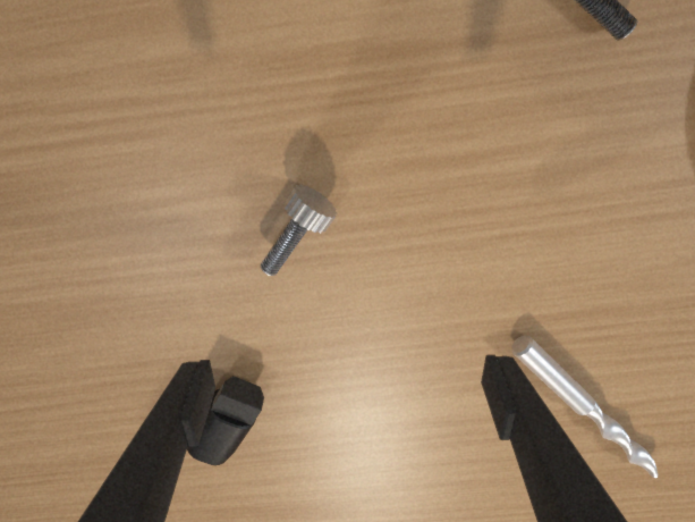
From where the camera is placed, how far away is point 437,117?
0.133 metres

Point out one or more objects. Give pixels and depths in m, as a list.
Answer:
- bolt [305, 217]: 0.133 m
- plug [228, 420]: 0.173 m

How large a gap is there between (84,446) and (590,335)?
20.4cm

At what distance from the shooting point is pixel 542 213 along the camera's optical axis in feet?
0.482

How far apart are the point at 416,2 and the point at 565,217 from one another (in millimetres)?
76

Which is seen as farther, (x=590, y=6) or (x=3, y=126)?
(x=3, y=126)

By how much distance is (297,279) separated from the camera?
16.0 cm

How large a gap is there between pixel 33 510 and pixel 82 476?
0.125ft

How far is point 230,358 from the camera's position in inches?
6.98

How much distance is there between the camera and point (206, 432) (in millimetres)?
175

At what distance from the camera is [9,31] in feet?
0.406

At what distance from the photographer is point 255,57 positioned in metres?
0.126

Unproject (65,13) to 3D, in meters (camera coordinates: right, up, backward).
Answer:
(-0.070, 0.061, -0.122)

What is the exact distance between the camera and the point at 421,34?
123 millimetres

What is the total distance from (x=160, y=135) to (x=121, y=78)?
0.017 meters

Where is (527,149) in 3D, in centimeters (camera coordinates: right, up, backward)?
(5.1, 3.2, -13.7)
